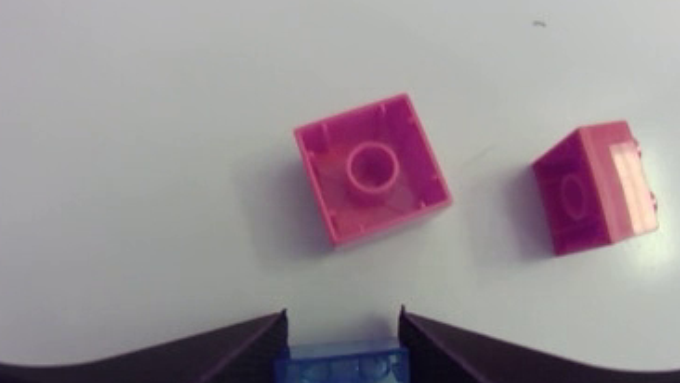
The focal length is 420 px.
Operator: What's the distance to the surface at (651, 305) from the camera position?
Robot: 4.5 in
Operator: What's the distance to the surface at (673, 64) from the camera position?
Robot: 5.3 in
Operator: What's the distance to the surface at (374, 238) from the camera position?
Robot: 4.8 in
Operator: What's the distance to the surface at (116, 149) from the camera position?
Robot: 5.2 in
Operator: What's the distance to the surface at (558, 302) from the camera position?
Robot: 4.6 in
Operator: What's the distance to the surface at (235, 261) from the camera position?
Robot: 4.8 in
